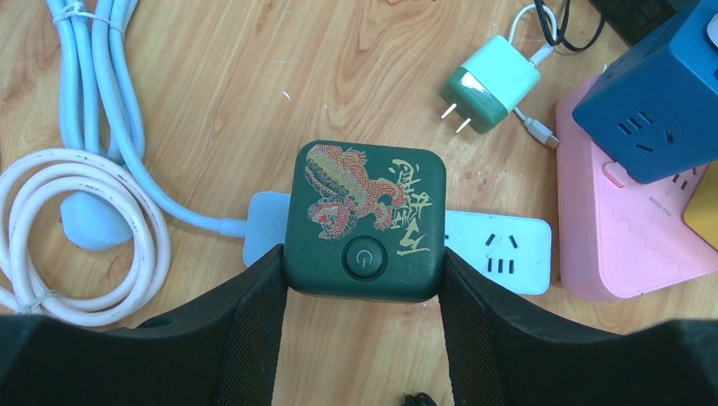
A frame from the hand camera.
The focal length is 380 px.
[request] how far is it the surface at (395, 241) to the surface at (417, 186)
[A] 6mm [B] 21mm [C] 11mm
[reply] [B] 21mm
[request] how far is it the surface at (114, 72) to the surface at (260, 318)
[A] 286mm [B] 200mm
[reply] [B] 200mm
[request] how far is it the surface at (322, 352) to the surface at (235, 351)
[A] 151mm [B] 71mm [C] 104mm
[reply] [A] 151mm
[request] distance camera the surface at (260, 318)
[A] 173mm [B] 105mm
[reply] [B] 105mm
[request] what is distance of the surface at (395, 241) to the camera
[A] 128mm [B] 267mm [C] 61mm
[reply] [A] 128mm
